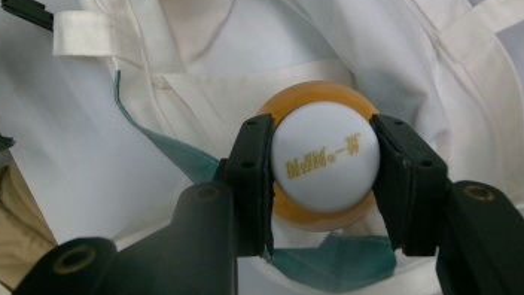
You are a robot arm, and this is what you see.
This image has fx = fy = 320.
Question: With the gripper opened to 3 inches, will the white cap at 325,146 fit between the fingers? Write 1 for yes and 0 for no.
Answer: 1

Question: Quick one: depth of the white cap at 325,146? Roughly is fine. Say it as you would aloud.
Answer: Three inches

